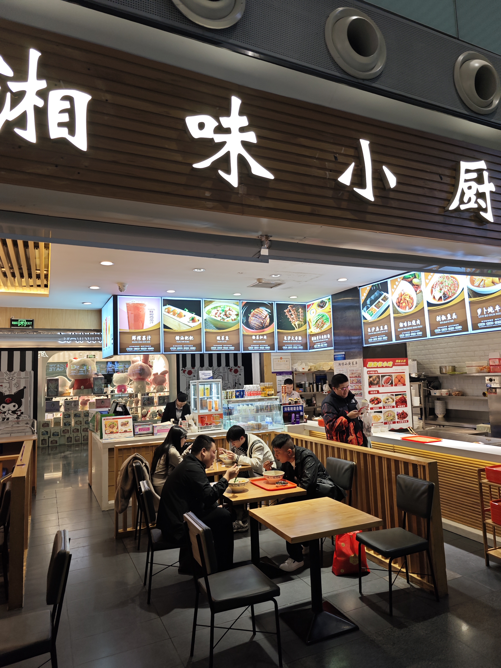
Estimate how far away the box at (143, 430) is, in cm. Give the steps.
Opposite edges: (133, 429), (153, 428)
True size ≈ 29.4 cm
Size in pixels = √((153 − 133)² + (429 − 428)²) = 20 px
Focal length ≈ 440 px
Distance = focal length × true size ÷ size in pixels = 440 × 29.4 ÷ 20 = 646.8 cm
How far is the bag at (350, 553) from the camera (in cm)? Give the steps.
Opposite edges: (351, 531), (351, 575)
True size ≈ 39.6 cm
Size in pixels = 575 − 531 = 44 px
Distance = focal length × true size ÷ size in pixels = 440 × 39.6 ÷ 44 = 396.0 cm
